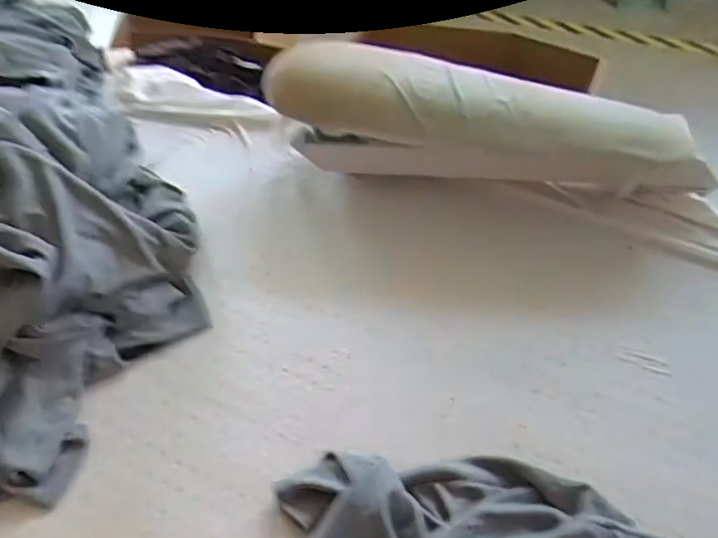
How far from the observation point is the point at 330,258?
90.0 cm

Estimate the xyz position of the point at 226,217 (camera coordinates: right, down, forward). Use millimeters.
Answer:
(-213, -83, 941)

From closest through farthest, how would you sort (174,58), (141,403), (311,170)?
1. (141,403)
2. (311,170)
3. (174,58)

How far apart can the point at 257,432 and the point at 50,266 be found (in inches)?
12.23

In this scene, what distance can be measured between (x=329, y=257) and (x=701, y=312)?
54.9 centimetres

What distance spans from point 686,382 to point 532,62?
103.3 centimetres

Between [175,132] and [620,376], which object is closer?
[620,376]

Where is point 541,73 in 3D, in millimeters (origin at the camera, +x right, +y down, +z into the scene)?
(493, -531, 1583)

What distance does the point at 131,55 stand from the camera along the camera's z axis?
206.1 cm

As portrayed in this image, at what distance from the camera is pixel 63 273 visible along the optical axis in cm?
70.5

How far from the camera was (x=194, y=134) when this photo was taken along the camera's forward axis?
3.519 ft

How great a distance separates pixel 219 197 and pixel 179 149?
0.158 m

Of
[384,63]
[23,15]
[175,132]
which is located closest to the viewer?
[384,63]

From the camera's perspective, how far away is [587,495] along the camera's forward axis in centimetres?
57.1

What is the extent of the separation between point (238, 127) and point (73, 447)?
62.4 cm

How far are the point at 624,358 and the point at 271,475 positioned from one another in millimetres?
447

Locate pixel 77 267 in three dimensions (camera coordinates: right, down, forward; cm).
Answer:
(-34.2, -0.2, 71.3)

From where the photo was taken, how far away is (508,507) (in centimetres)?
57.1

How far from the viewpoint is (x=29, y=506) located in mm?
611

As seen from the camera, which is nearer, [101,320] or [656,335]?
[101,320]

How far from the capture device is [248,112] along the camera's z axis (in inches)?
42.63

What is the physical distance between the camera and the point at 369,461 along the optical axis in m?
0.609

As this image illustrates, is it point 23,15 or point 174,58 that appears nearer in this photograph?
point 23,15
